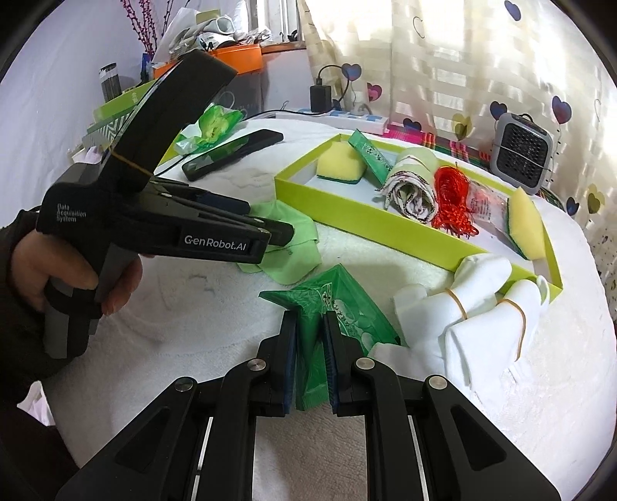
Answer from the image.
<question>How far is the point at (361, 320) from where the picture was taken?
[A] 6.8 cm [B] 13.1 cm</question>
<answer>B</answer>
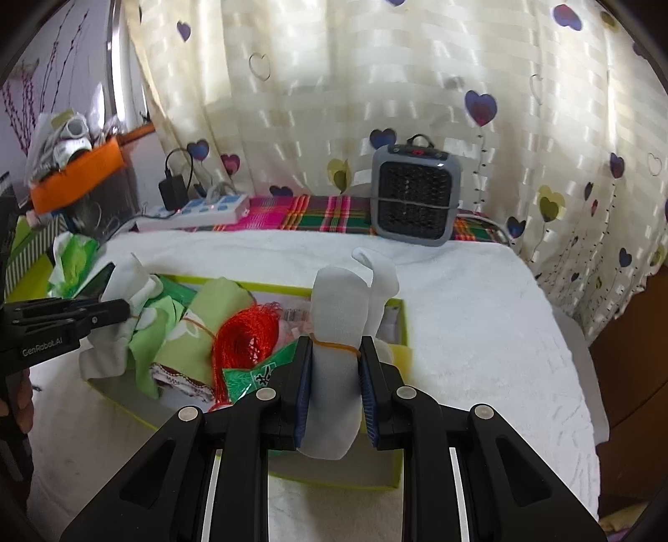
<question>How far is the point at (364, 158) from where the picture was taken?
[A] 77.3 cm [B] 39.7 cm</question>
<answer>B</answer>
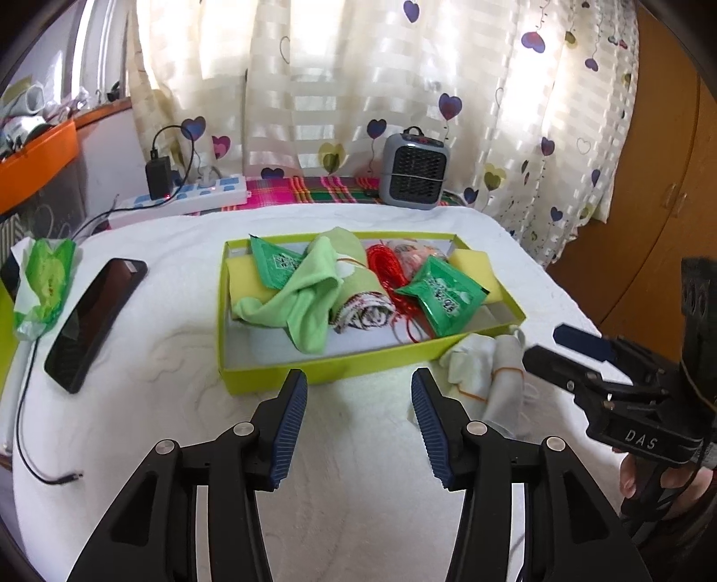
<question>How far is the point at (563, 369) from where the picture was taken?
[A] 11.8 cm [B] 8.2 cm</question>
<answer>A</answer>
